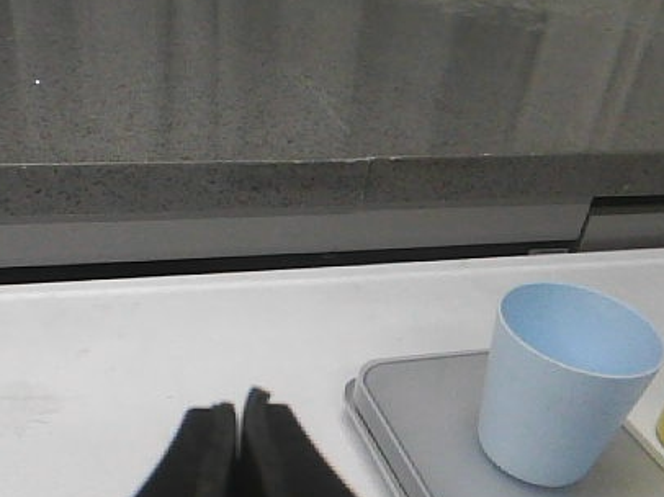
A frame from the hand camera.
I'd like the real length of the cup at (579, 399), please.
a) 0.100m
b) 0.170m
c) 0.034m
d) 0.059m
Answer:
a
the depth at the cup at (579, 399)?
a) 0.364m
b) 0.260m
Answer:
a
